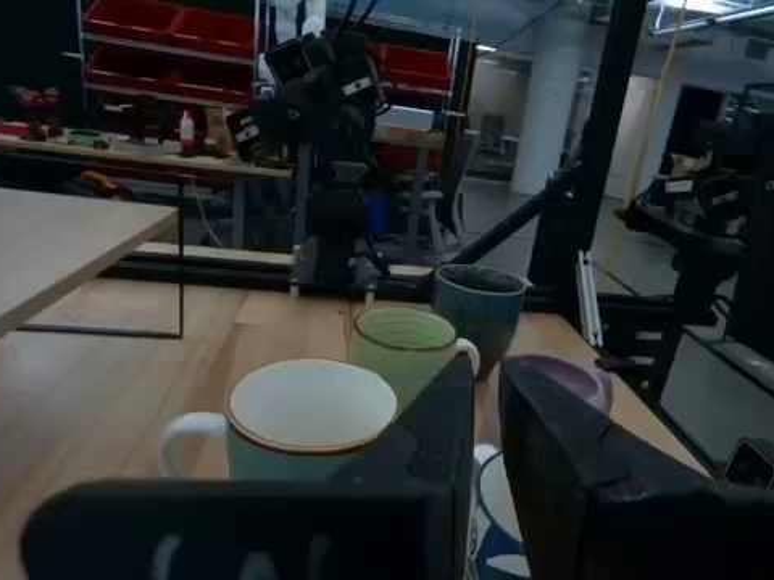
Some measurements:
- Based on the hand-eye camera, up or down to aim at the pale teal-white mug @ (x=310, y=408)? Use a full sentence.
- For the jaws to point directly at the pale teal-white mug @ (x=310, y=408), the camera frame direction is down.
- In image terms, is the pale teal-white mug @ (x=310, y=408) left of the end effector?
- Yes
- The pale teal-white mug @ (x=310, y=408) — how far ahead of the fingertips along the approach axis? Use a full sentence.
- Looking down the gripper's axis, the fingertips are behind the pale teal-white mug @ (x=310, y=408) by 5.7 inches.
